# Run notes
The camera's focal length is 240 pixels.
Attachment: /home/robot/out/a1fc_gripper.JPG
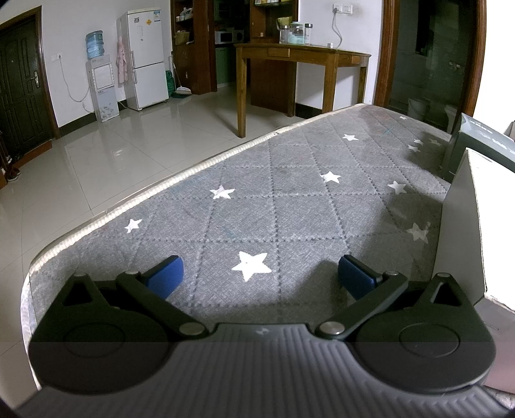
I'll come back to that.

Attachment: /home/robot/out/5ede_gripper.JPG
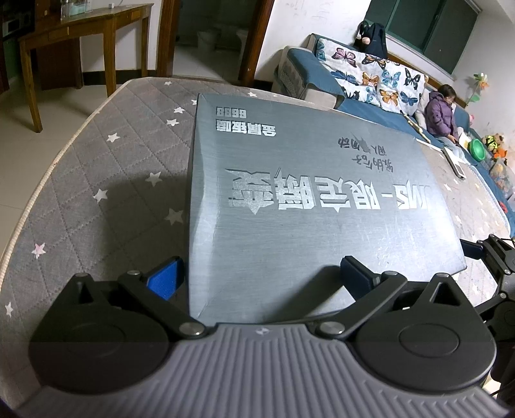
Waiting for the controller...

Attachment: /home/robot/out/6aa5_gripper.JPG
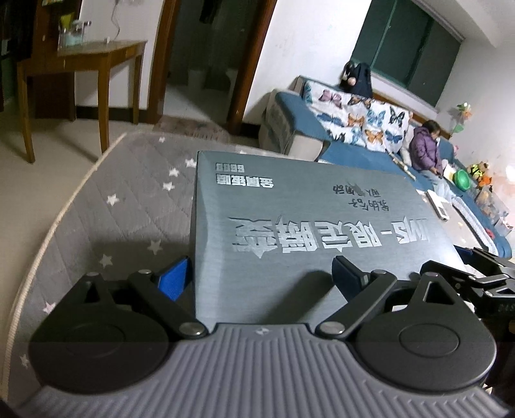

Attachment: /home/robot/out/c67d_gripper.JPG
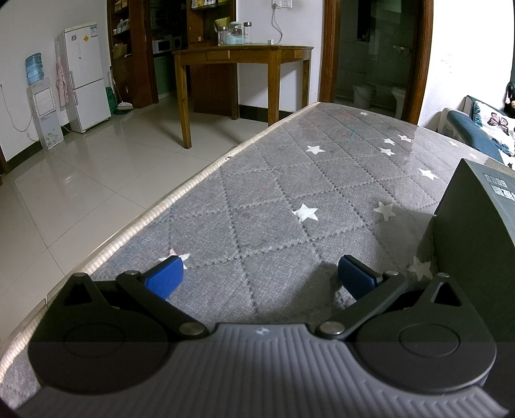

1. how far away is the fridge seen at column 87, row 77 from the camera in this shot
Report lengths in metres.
Approximately 2.02 meters
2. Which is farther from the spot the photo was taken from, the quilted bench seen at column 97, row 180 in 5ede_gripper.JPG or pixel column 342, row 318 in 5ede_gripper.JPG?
The quilted bench seen at column 97, row 180 in 5ede_gripper.JPG
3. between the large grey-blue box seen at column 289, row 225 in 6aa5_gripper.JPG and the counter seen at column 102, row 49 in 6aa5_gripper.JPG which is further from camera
The counter
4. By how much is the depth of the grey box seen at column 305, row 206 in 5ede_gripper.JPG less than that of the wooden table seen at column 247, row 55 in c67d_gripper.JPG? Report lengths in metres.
0.99 meters
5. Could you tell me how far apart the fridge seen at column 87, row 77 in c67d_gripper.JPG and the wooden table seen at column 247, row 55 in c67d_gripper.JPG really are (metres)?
Approximately 2.33 meters
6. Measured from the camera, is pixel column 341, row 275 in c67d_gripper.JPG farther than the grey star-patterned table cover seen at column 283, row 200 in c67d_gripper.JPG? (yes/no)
No
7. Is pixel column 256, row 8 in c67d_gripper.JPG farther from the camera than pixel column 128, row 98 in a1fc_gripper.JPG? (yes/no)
No
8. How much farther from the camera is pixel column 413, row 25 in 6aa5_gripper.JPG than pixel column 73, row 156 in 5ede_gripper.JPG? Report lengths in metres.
1.61 meters
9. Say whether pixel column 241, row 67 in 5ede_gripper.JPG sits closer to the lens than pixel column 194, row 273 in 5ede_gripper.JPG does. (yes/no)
No
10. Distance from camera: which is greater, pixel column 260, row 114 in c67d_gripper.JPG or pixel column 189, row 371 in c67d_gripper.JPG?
Pixel column 260, row 114 in c67d_gripper.JPG
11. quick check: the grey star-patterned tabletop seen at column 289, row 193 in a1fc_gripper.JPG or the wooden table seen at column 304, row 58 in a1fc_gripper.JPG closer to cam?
The grey star-patterned tabletop
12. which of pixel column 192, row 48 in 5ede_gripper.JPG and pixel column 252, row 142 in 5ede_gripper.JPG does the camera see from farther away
Pixel column 192, row 48 in 5ede_gripper.JPG
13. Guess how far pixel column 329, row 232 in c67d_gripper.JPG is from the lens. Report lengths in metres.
Approximately 0.18 meters
